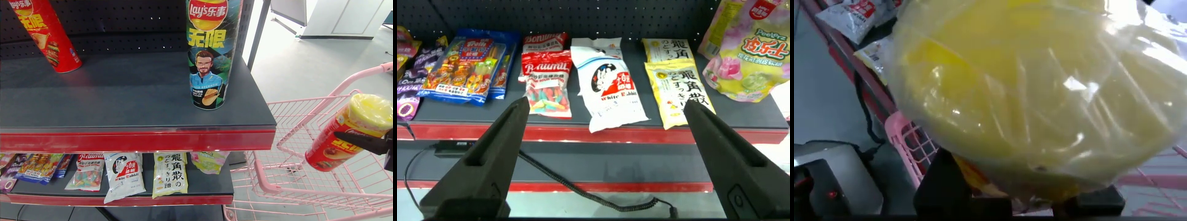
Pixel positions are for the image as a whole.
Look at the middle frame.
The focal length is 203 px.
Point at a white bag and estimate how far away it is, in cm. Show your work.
Pixel: (608, 83)
Edge pixels: (600, 51), (619, 126)
Span in the image = √((619 − 600)² + (126 − 51)²) = 77 px
Physical span ≈ 17.8 cm
Distance = focal length × physical span / span in the image = 203 × 17.8 / 77 = 46.9 cm
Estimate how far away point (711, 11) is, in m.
0.514
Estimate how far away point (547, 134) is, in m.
0.448
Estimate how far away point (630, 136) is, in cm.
45.3
